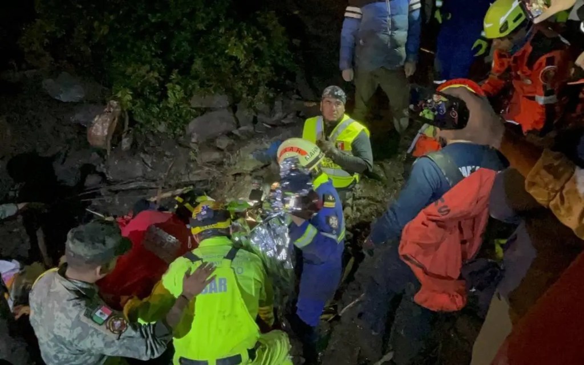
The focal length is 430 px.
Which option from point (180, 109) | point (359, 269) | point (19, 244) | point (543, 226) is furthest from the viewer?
point (180, 109)

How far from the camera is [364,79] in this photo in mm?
5133

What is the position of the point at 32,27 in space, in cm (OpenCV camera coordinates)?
(-412, -246, 689)

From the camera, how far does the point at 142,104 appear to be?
22.0 feet

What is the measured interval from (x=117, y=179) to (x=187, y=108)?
1515mm

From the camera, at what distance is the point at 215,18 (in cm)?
664

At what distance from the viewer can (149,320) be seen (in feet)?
10.4

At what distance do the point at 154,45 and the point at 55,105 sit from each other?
2.02 metres

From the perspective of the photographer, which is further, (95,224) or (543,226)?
(95,224)

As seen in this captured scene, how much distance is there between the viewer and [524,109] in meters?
2.76

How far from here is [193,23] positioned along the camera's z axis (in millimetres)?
6625

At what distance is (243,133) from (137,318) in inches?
152

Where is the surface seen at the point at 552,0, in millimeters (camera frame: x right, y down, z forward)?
(1693, -1182, 2812)

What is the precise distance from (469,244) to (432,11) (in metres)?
3.49

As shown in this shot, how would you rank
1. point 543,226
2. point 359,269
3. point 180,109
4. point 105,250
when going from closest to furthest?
point 543,226 → point 105,250 → point 359,269 → point 180,109

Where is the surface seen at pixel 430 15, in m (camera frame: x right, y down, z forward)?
(1.67, -2.01, 5.23)

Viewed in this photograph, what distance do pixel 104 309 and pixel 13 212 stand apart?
9.24 feet

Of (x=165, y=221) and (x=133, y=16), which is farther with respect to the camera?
(x=133, y=16)

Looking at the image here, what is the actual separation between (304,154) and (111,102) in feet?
13.9

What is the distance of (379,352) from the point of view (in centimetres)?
379

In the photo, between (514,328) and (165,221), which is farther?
(165,221)

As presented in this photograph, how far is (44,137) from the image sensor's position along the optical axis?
22.5 ft

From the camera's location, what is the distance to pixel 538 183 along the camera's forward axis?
166cm
